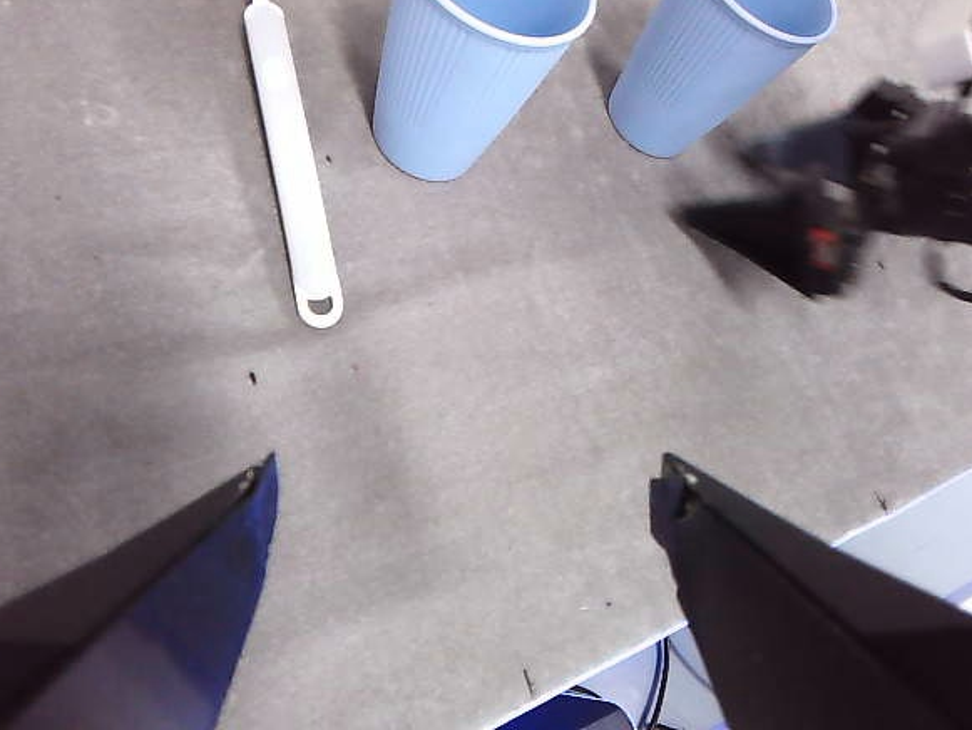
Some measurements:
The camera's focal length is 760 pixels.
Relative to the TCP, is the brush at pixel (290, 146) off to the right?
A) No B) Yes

A) No

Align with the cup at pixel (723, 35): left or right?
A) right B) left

A) right

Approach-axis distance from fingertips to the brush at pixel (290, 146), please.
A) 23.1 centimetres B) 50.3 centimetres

A) 23.1 centimetres

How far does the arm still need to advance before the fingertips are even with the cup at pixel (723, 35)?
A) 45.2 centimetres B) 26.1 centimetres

B) 26.1 centimetres

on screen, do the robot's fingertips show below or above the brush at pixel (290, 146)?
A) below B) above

A) below

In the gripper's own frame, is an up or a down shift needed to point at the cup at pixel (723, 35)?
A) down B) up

B) up

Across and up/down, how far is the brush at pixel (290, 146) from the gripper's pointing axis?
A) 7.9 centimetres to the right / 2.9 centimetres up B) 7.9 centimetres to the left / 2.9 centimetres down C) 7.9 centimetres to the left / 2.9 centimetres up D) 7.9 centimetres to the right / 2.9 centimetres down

C) 7.9 centimetres to the left / 2.9 centimetres up

